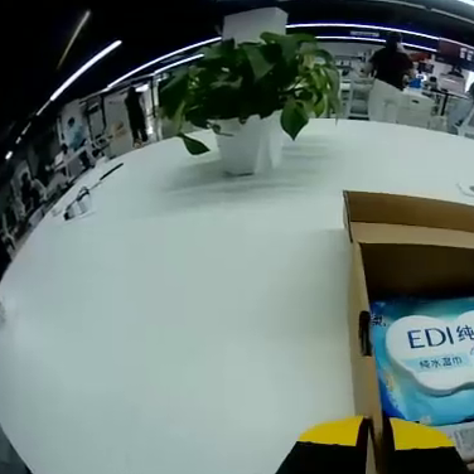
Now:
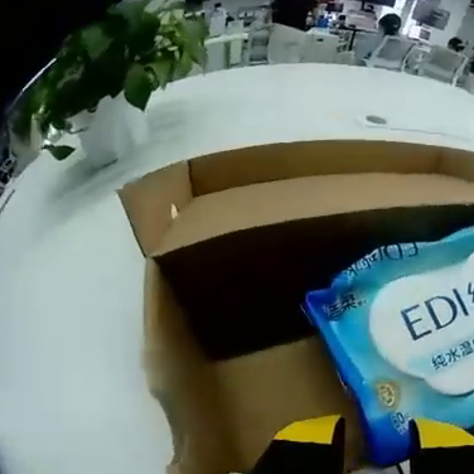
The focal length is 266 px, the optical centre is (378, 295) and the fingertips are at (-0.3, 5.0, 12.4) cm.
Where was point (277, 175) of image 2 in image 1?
[408, 221]
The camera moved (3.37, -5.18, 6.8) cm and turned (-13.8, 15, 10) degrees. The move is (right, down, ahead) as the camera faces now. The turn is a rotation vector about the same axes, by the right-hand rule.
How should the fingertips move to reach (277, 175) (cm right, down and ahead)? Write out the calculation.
In image 1: (408, 221)
Lens distortion: too large to triangulate
Depth ≈ 23.0 cm
Right of the camera ≈ -9.9 cm
Down from the camera ≈ -11.9 cm
From the fingertips = (right, down, depth) - fingertips = (-9.9, -11.9, 23.0) - (-0.3, 5.0, 12.4) = (-9.6, -16.9, 10.6) cm
If I closed now, would that point be between the fingertips? no
